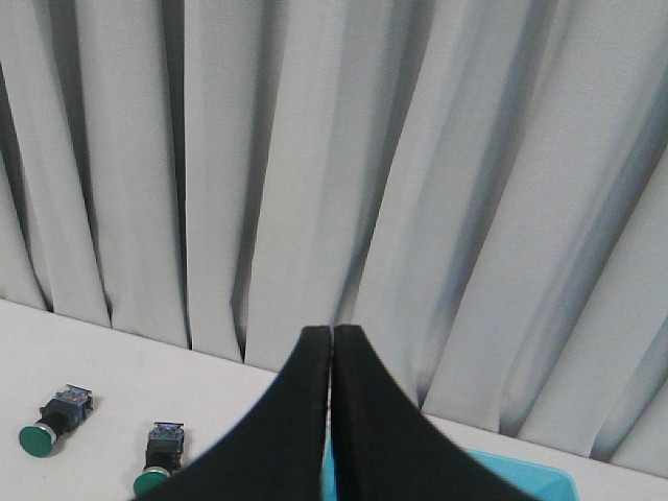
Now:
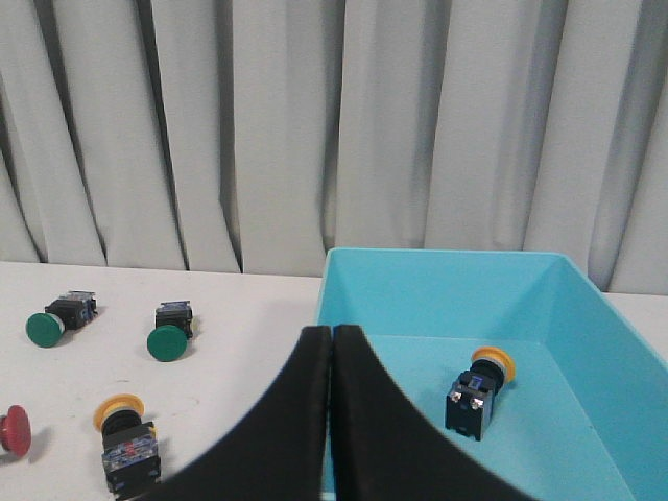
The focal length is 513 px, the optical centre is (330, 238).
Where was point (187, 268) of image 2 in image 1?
[189, 347]
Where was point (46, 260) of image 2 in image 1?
[52, 309]
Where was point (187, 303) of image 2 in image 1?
[180, 426]
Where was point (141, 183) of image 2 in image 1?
[152, 268]
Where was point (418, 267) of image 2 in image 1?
hidden
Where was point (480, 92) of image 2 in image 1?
[522, 267]
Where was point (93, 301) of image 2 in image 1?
[89, 399]
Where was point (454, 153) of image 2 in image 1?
[482, 313]
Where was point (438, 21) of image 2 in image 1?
[492, 183]
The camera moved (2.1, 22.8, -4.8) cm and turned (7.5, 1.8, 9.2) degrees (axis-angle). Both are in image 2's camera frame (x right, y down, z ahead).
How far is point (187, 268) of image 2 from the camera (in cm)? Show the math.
Same point in image 1: (189, 347)
Lens distortion: small
Without the rotation = (189, 347) rotated by (-7.5, -1.8, -9.2) degrees = (191, 445)
Shift in y = 445 - 268 = 177 px
Pixels from centre = 445 - 238 = 207 px
Depth = (focal length · move down - pixels from centre · move ahead) / shift = (513 · 22.8 - 207 · (-4.8)) / 177 = (11696.4 - (-993.6)) / 177 = 12690 / 177 = 71.7 cm
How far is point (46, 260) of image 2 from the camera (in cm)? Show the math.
Same point in image 1: (52, 309)
Lens distortion: small
Without the rotation = (52, 309) rotated by (-7.5, -1.8, -9.2) degrees = (42, 429)
Shift in y = 429 - 260 = 169 px
Pixels from centre = 429 - 238 = 191 px
Depth = (focal length · move down - pixels from centre · move ahead) / shift = (513 · 22.8 - 191 · (-4.8)) / 169 = (11696.4 - (-916.8)) / 169 = 12613.2 / 169 = 74.6 cm
